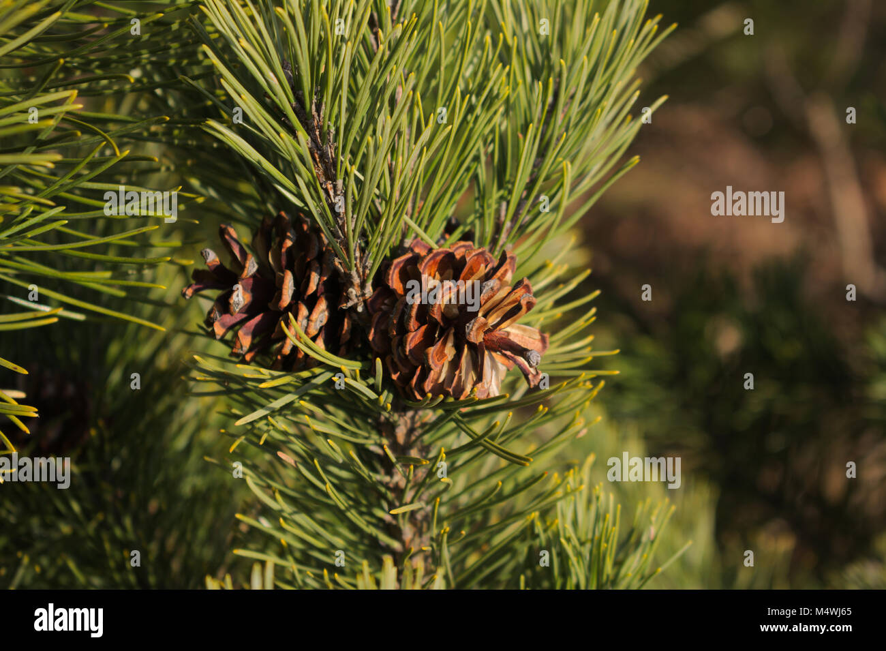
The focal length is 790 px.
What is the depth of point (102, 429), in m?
0.279
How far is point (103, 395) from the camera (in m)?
0.287
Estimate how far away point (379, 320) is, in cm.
21.1
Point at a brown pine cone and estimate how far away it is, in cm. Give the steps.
Position in the image: (450, 322)
Endpoints: (371, 298), (546, 349)
Size in the image = √((546 − 371)² + (349 − 298)²) = 182 px
Physical size ≈ 4.8 cm
Distance from the camera = focal length × physical size / size in the image = 790 × 4.8 / 182 = 20.8 cm
